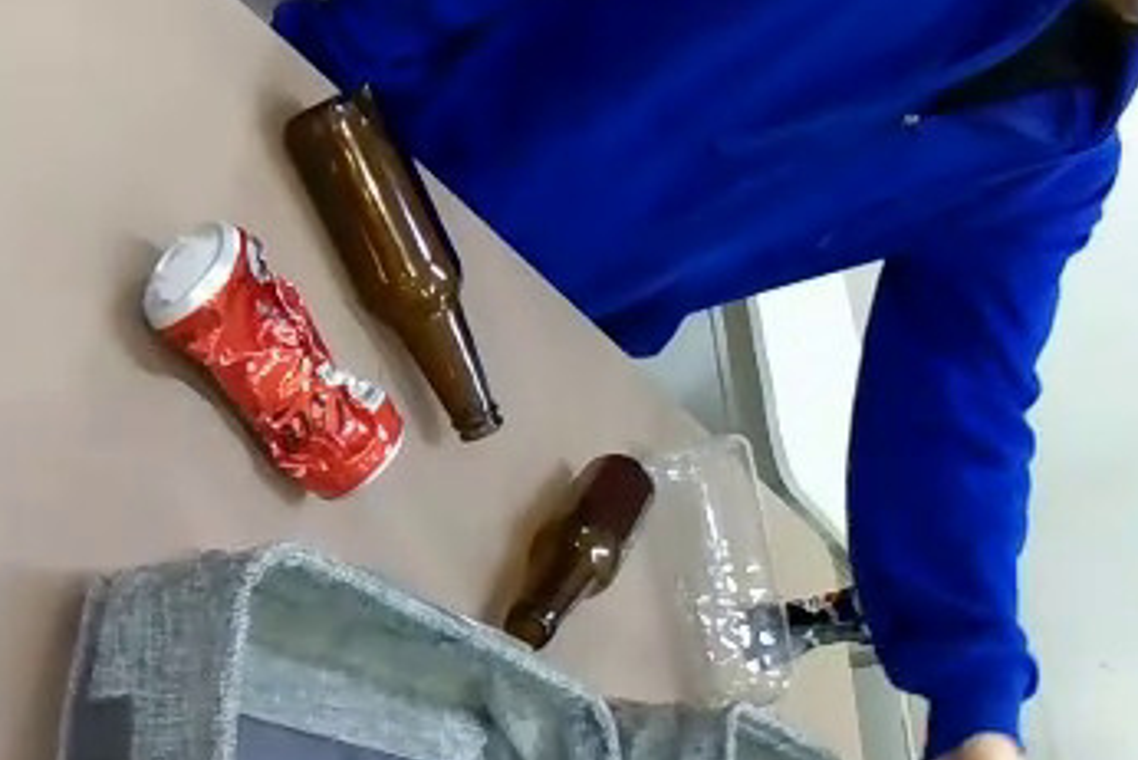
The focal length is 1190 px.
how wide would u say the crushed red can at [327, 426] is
4.4 centimeters
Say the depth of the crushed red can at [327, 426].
48.8 centimeters
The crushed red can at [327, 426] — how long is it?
12.6 centimeters
